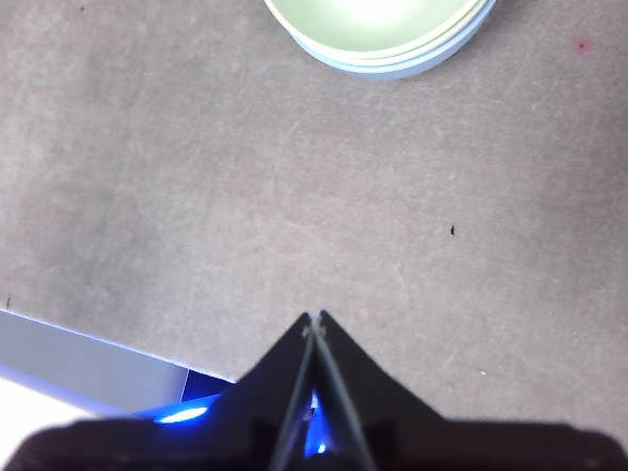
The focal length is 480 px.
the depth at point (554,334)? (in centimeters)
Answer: 28.1 centimeters
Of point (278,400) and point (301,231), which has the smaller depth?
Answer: point (278,400)
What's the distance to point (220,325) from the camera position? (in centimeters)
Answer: 34.2 centimeters
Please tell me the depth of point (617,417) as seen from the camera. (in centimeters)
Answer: 26.9 centimeters
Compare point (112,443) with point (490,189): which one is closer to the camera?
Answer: point (112,443)
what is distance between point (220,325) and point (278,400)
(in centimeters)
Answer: 26.6 centimeters
